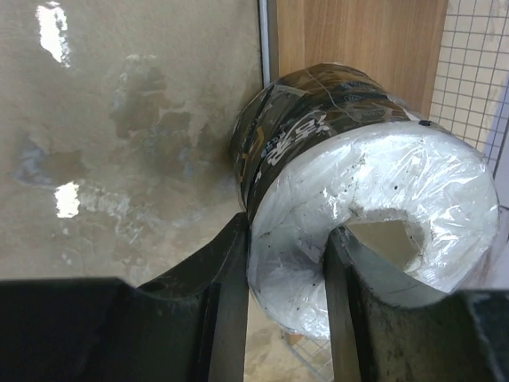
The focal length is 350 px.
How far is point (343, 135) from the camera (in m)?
0.11
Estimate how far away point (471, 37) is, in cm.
36.4
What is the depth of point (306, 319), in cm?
13.5
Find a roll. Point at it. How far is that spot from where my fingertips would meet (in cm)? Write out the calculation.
Where the fingertips would meet: pixel (288, 216), depth ≈ 14.9 cm
Roll: pixel (330, 151), depth ≈ 10.7 cm
Ahead = object depth - fingertip depth = 10.7 - 14.9 = -4.2 cm
Right of the fingertips ≈ 1.4 cm
Down from the fingertips ≈ -2.5 cm
Straight-line distance = √(ahead² + right² + down²) = √((-4.2)² + 1.4² + (-2.5)²) = 5.1 cm
